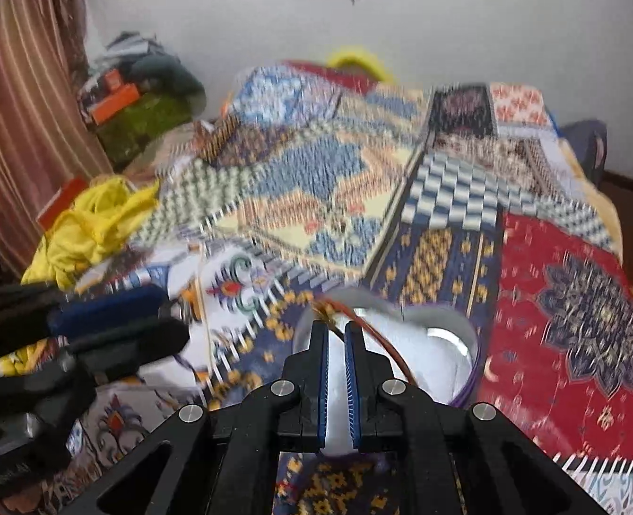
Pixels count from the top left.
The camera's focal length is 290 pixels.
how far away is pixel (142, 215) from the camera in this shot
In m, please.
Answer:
The depth is 0.506 m.
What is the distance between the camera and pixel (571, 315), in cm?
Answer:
Maybe 13.6 cm.
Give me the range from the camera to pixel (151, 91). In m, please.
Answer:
Somewhere near 1.237 m.
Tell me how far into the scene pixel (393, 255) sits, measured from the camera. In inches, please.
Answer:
Pixel (393, 255) sits about 8.6 in away.
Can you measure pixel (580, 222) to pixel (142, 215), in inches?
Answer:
It comes to 27.7 in.
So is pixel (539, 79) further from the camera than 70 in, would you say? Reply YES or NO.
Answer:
NO.
